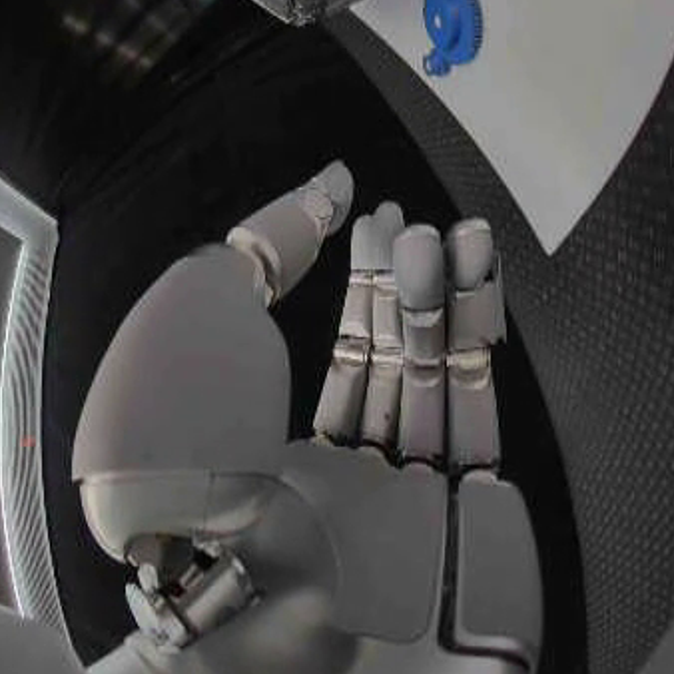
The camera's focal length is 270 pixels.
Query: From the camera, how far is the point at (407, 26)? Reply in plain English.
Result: The scene depth at the point at (407, 26) is 20.0 cm.
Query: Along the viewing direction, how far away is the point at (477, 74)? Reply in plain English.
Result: The scene depth at the point at (477, 74) is 16.0 cm.
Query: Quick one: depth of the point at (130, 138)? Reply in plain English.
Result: The point at (130, 138) has a depth from the camera of 101.7 cm.
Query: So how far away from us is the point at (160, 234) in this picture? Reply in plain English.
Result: The camera is separated from the point at (160, 234) by 81.7 cm.
